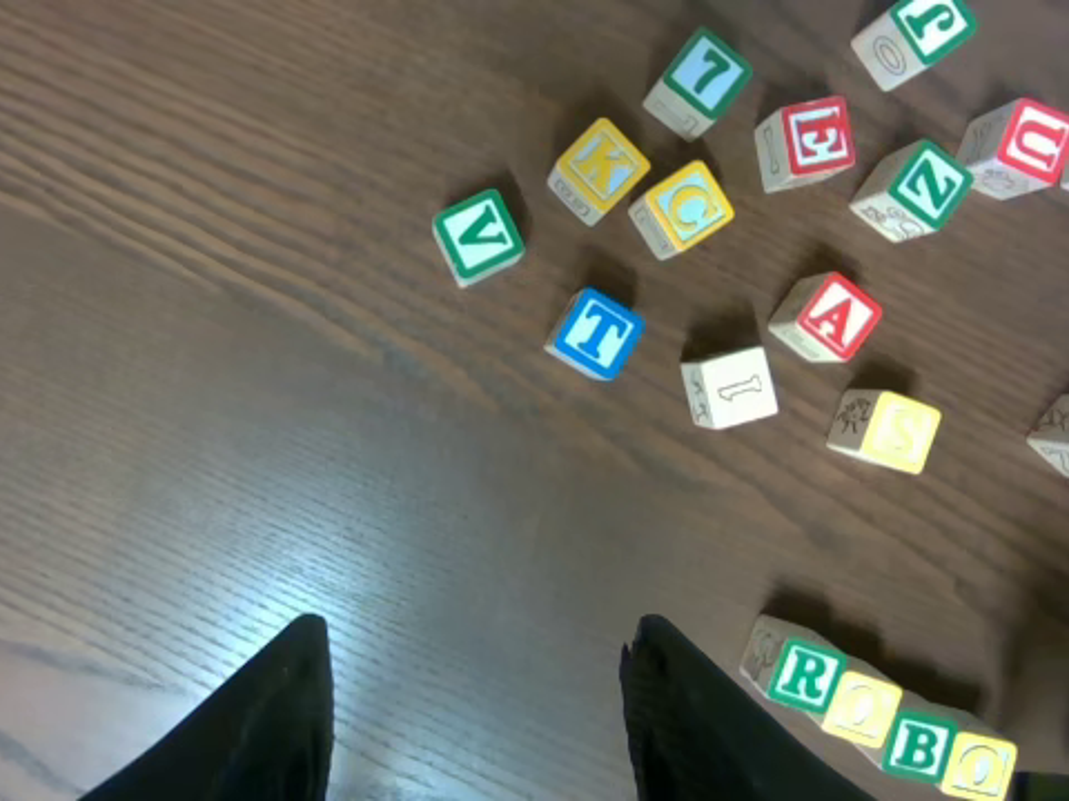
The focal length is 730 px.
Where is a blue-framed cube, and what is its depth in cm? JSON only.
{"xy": [593, 341], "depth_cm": 30.8}
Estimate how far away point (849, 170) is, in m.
0.338
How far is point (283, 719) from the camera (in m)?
0.074
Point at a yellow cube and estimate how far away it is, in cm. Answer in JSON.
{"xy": [604, 165], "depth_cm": 30.4}
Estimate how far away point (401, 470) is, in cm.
33.8
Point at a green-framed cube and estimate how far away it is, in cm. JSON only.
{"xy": [475, 230], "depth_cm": 30.4}
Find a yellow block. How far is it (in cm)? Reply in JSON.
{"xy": [865, 701], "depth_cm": 32.1}
